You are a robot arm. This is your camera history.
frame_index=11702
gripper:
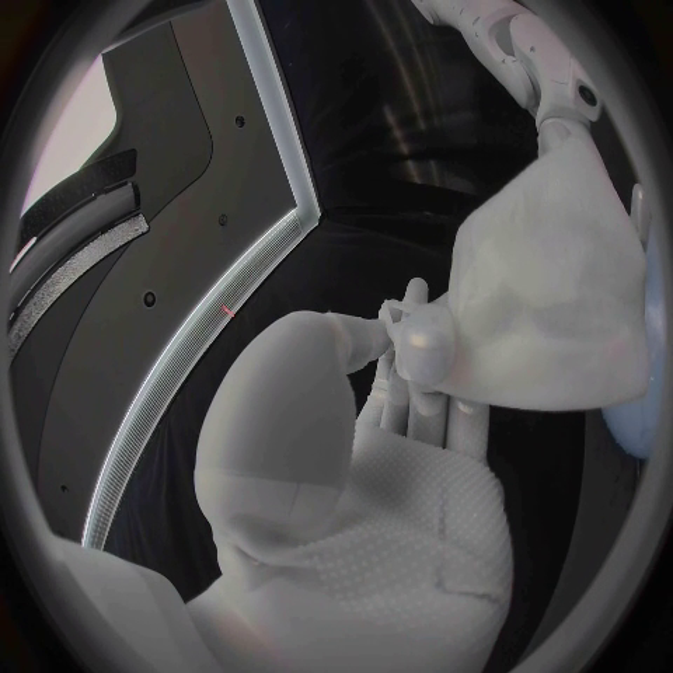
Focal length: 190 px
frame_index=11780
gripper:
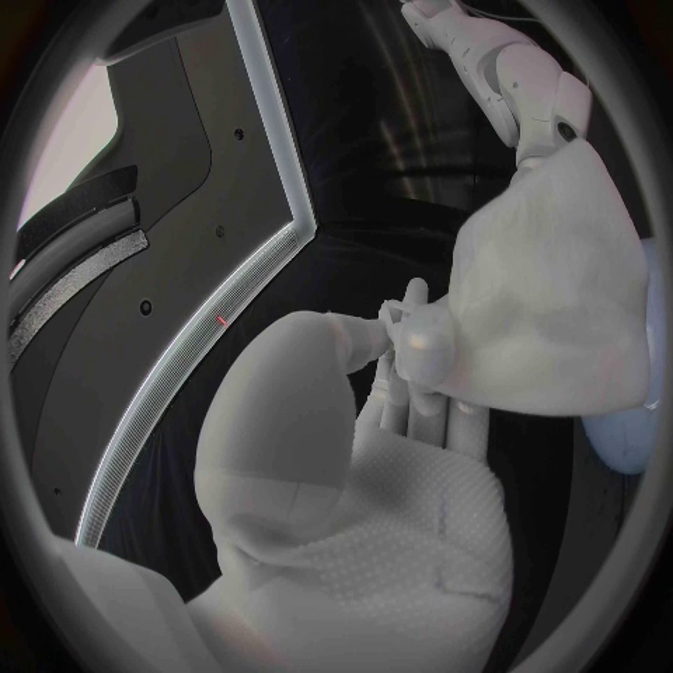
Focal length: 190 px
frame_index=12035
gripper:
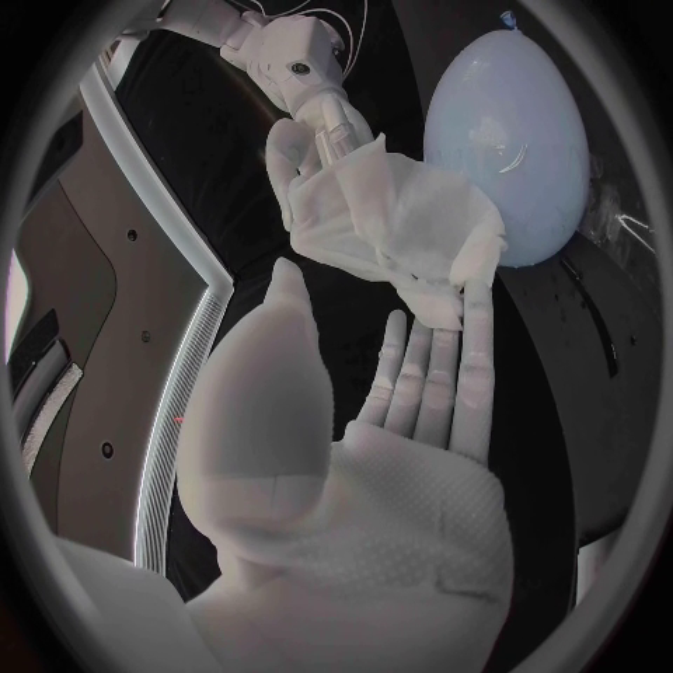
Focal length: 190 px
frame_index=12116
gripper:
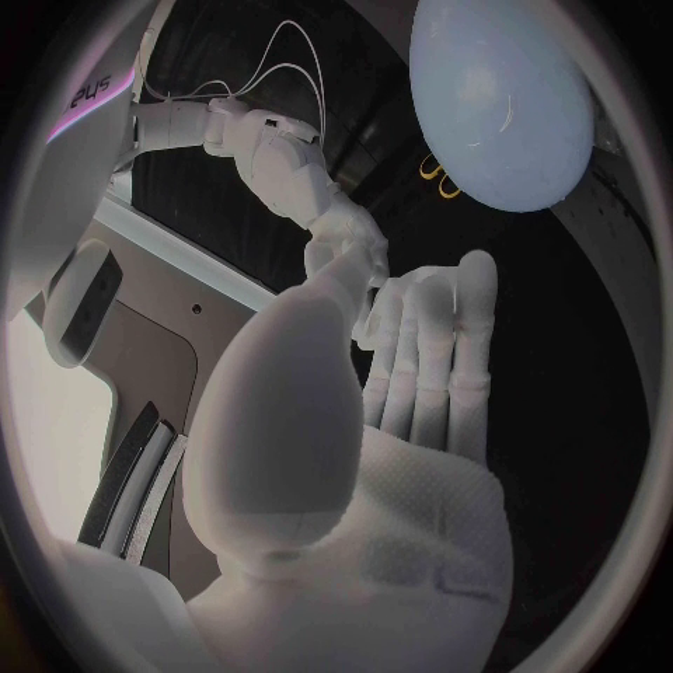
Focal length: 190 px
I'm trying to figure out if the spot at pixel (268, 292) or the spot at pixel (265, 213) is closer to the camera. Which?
The spot at pixel (265, 213).
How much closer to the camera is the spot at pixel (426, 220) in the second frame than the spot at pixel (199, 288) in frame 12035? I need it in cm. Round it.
16 centimetres.
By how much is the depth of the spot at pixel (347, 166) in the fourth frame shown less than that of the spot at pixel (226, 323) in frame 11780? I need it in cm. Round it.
19 centimetres.
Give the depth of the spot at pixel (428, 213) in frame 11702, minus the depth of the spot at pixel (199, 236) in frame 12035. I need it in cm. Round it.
-19 centimetres.
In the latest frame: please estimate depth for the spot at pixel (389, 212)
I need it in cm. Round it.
101 centimetres.
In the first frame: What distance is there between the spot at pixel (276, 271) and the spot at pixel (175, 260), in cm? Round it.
70 centimetres.
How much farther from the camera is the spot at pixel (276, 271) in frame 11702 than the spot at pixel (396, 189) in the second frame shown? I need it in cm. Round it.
27 centimetres.
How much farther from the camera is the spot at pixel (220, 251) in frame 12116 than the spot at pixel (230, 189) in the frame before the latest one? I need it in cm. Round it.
35 centimetres.
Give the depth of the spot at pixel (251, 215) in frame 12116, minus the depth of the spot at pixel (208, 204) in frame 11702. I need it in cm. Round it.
31 centimetres.
